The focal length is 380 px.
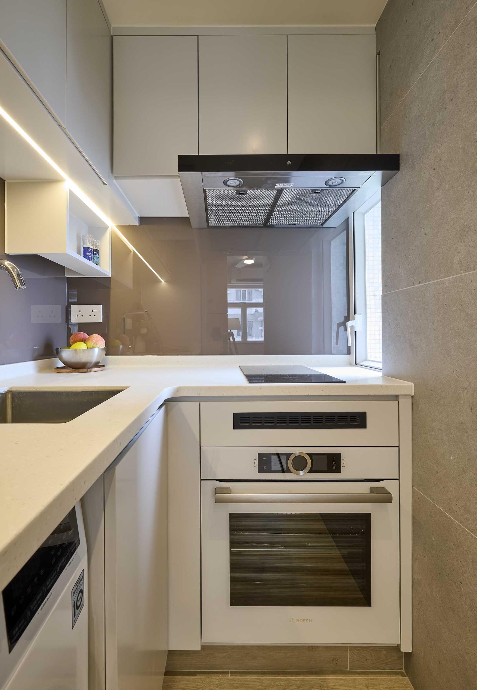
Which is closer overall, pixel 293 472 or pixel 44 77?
pixel 44 77

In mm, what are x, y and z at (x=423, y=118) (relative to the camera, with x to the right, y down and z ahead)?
(580, -711, 1186)

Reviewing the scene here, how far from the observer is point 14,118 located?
1.01 meters

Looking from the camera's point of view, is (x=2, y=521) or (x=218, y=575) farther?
(x=218, y=575)

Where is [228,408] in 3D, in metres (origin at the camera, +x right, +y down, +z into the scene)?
(-0.03, 0.21, 1.28)

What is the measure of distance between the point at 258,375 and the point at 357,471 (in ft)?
1.68

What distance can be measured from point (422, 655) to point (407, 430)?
0.70m

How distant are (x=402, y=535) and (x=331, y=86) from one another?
1703 mm

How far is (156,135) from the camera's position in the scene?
1.50 m

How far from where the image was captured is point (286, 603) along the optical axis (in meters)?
1.27

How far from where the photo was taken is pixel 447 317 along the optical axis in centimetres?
106

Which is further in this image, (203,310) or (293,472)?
(203,310)

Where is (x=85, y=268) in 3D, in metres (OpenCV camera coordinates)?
(-0.71, -0.36, 1.75)

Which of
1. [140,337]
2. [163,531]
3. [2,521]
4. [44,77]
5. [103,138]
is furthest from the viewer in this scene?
[140,337]

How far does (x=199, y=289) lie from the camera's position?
6.45 ft

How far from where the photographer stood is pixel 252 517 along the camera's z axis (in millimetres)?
1271

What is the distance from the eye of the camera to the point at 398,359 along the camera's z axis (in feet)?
4.51

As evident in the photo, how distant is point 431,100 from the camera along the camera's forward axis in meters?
1.13

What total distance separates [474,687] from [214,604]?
2.43 ft

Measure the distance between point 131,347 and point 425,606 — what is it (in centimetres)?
160

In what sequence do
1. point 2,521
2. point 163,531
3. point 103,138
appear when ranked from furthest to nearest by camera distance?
point 103,138 → point 163,531 → point 2,521

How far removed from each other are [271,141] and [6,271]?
108 centimetres

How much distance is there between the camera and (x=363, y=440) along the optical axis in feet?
4.22
